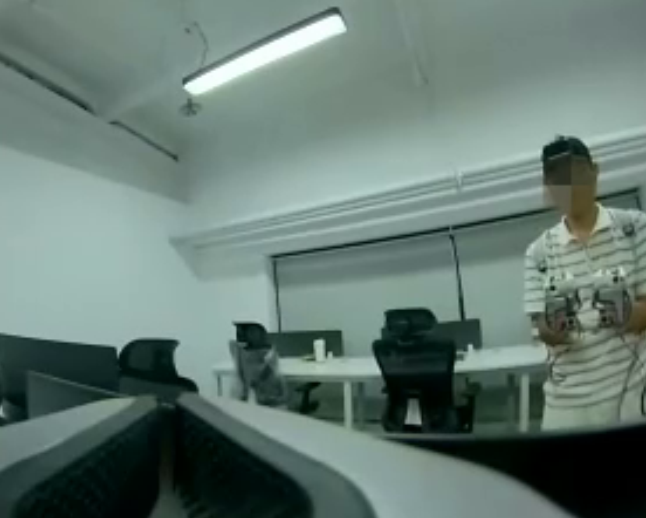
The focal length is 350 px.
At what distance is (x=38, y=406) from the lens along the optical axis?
1.109 feet

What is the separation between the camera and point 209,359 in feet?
12.445

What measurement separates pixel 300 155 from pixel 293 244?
897mm

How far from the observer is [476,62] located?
301.5 cm

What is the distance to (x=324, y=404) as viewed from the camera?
333.1cm

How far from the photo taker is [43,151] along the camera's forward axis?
2187mm

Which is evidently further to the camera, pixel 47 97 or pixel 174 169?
pixel 174 169

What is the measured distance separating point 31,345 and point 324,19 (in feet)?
7.368

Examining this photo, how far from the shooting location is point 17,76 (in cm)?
193.9

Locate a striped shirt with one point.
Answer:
(600, 251)

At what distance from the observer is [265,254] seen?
3.800m

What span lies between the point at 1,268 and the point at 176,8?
239.5cm

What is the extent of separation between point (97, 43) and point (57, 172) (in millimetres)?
1174

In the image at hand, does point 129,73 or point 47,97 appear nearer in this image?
point 47,97

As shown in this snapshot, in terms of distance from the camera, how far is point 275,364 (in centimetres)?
254.5

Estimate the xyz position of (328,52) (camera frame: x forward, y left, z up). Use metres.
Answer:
(2.925, -0.158, 1.769)

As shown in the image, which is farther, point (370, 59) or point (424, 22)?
point (370, 59)

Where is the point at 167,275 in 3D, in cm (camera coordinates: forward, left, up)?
(335.9, 155.0, -18.8)
